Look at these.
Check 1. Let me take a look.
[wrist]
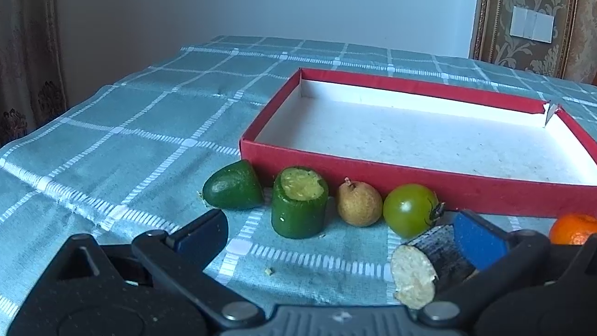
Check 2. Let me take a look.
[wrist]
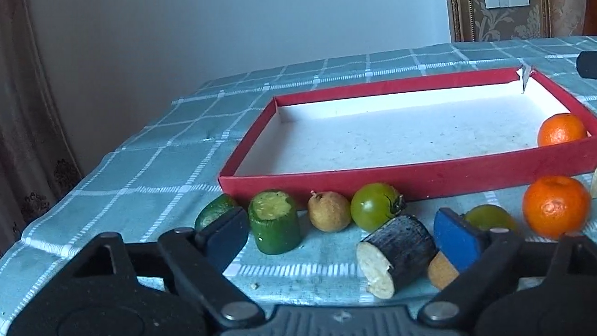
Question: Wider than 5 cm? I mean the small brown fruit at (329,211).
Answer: no

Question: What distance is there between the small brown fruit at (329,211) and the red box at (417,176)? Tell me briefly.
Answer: That's roughly 6.4 cm.

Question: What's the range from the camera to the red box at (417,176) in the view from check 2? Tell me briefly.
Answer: The depth is 22.9 cm.

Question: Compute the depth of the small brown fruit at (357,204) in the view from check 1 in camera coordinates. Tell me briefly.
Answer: About 20.2 cm.

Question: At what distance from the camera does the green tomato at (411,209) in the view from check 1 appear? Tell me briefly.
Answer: The green tomato at (411,209) in the view from check 1 sits about 19.0 cm away.

